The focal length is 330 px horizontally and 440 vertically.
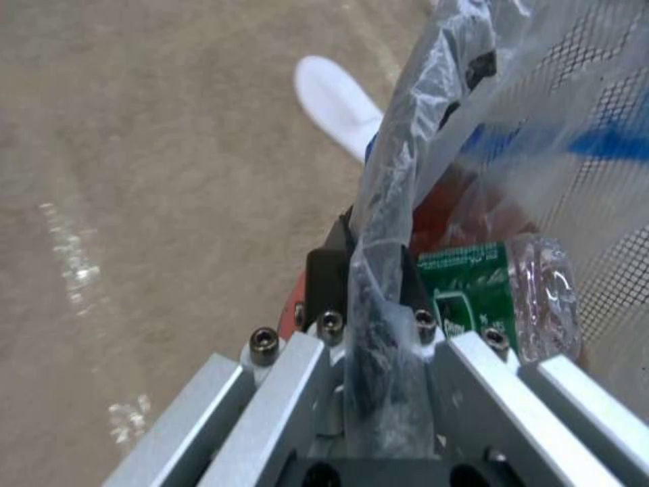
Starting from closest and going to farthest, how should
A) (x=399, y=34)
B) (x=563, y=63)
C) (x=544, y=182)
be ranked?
(x=563, y=63) < (x=544, y=182) < (x=399, y=34)

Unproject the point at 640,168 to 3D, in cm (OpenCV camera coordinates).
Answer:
(14.9, -2.7, 15.3)

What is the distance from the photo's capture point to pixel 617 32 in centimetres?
13.5

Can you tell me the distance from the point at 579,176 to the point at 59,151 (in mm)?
542

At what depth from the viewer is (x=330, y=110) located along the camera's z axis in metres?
0.549

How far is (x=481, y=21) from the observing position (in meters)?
0.117

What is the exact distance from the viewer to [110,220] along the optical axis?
0.408 meters

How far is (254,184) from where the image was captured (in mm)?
473

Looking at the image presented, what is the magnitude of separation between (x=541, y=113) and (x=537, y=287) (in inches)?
2.59

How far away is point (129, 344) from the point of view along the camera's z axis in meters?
0.367

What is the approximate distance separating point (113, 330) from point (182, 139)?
0.214 metres

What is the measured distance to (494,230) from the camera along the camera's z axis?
18.8 cm

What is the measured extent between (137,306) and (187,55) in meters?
0.315

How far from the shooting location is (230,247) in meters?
0.433

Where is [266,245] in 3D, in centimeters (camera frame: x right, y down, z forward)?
(-7.8, 0.2, 44.6)

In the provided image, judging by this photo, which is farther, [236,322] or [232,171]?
[232,171]

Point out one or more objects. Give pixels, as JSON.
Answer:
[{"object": "clear plastic bottle", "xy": [514, 287]}]

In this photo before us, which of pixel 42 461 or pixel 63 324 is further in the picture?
pixel 63 324
